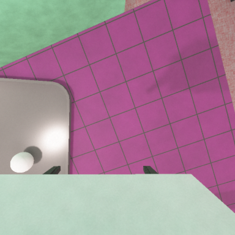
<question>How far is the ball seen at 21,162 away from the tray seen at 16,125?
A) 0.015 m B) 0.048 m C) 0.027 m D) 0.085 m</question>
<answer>D) 0.085 m</answer>
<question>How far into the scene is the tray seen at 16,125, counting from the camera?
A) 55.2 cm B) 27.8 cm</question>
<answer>B) 27.8 cm</answer>
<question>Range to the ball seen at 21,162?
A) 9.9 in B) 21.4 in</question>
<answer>A) 9.9 in</answer>
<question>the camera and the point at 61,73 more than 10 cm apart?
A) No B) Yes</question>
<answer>B) Yes</answer>
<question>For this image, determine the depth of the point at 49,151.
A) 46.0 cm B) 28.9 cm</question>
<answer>B) 28.9 cm</answer>
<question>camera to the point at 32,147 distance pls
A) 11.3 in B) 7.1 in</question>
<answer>A) 11.3 in</answer>
